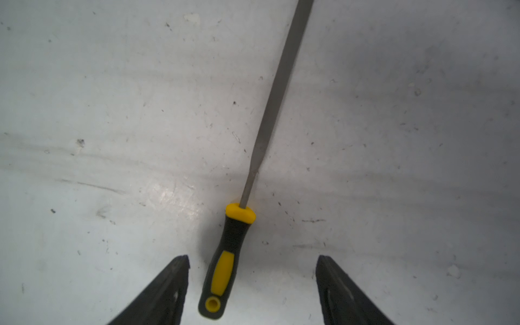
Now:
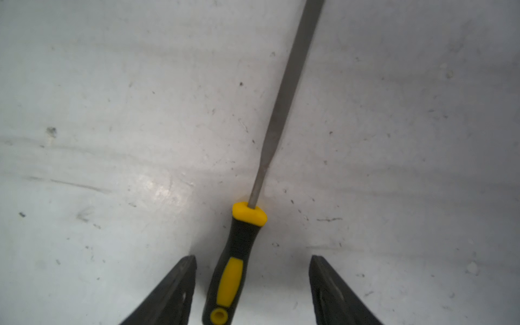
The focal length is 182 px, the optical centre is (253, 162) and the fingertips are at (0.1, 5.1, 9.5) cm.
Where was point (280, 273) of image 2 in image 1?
[270, 269]
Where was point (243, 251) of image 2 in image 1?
[234, 245]
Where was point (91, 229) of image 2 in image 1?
[107, 225]
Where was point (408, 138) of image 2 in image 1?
[382, 148]
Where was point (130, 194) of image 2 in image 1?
[141, 195]
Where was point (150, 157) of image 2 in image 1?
[158, 163]
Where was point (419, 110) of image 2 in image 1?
[391, 123]
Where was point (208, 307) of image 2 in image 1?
[203, 296]
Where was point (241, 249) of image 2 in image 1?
[233, 243]
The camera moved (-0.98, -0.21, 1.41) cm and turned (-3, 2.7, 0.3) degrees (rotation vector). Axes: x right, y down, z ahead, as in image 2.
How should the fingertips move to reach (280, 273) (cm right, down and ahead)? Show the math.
In image 1: (270, 269)
Lens distortion: small
Corrected for the turn = (270, 269) rotated by (3, -2.7, -0.3) degrees = (262, 256)
Shift in x = 262 - 280 = -18 px
Pixels from centre = 262 - 253 = 9 px
Depth = (focal length * move right - pixels from centre * move ahead) / shift = (182 * (-0.98) - 9 * 1.41) / (-18) = (-178.36 - 12.69) / (-18) = -191.05 / (-18) = 10.6 cm
Right of the camera: about 1.6 cm
Down from the camera: about 6.0 cm
From the fingertips = (right, down, depth) - fingertips = (1.6, 6.0, 10.6) - (0.1, 5.1, 9.5) = (1.5, 0.9, 1.1) cm
If I closed now, would that point be between the fingertips? maybe
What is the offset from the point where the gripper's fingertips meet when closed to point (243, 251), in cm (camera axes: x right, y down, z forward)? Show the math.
In image 1: (234, 245)
Lens distortion: small
Corrected for the turn = (234, 245) rotated by (3, -2.7, -0.3) degrees = (226, 234)
Shift in x = 226 - 243 = -17 px
Pixels from centre = 226 - 253 = -27 px
Depth = (focal length * move right - pixels from centre * move ahead) / shift = (182 * (-0.98) - (-27) * 1.41) / (-17) = (-178.36 - (-38.07)) / (-17) = -140.29 / (-17) = 8.3 cm
Right of the camera: about -0.4 cm
Down from the camera: about 3.8 cm
From the fingertips = (right, down, depth) - fingertips = (-0.4, 3.8, 8.3) - (0.1, 5.1, 9.5) = (-0.5, -1.3, -1.2) cm
If I closed now, would that point be between the fingertips? maybe
